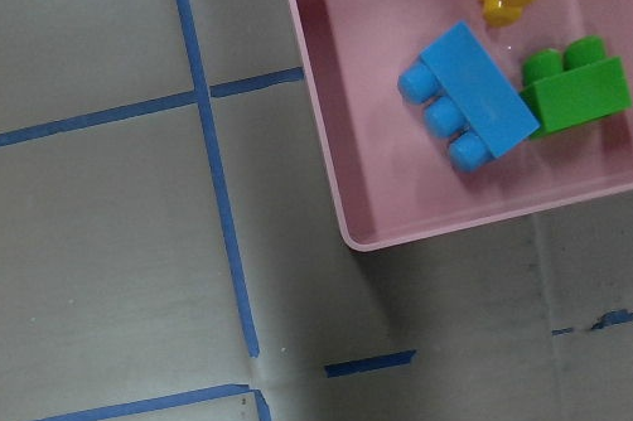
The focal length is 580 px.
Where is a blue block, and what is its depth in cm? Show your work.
Position in the image: (454, 69)
Edges: (426, 48), (504, 153)
Size in pixels = √((504 - 426)² + (153 - 48)²) = 131 px
Physical size ≈ 9.5 cm
Distance from the camera = focal length × physical size / size in pixels = 580 × 9.5 / 131 = 42.1 cm
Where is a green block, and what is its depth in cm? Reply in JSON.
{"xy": [583, 88], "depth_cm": 42.0}
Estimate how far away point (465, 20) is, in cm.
45.0
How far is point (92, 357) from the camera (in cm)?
48.8
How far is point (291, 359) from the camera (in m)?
0.479
